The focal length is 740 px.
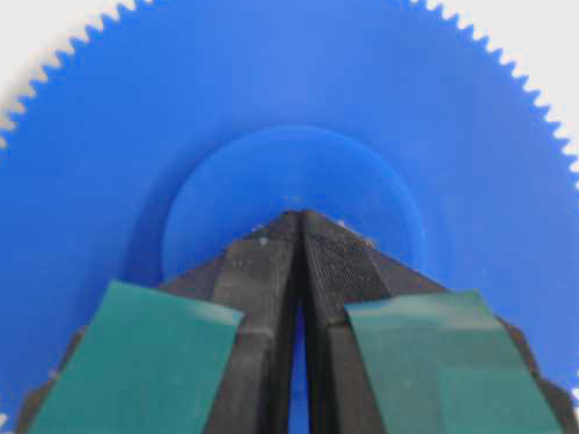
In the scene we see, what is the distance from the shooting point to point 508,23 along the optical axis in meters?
0.19

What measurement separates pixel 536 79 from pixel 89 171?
0.11 m

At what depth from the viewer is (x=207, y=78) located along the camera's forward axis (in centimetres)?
16.5

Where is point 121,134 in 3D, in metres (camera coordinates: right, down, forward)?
(-0.038, -0.018, 0.164)

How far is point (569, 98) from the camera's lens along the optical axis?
18.7 centimetres

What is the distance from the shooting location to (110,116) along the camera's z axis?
0.16 m

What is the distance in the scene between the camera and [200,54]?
6.52 inches

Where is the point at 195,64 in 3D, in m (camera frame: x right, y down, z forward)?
(-0.021, -0.034, 0.165)

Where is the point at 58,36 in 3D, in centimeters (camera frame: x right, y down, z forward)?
(-5.5, -4.3, 17.4)

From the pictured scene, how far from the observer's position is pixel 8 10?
0.576ft

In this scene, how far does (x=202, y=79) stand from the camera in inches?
6.50

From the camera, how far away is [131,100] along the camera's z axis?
0.16 meters

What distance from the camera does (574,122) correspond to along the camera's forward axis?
18.7cm
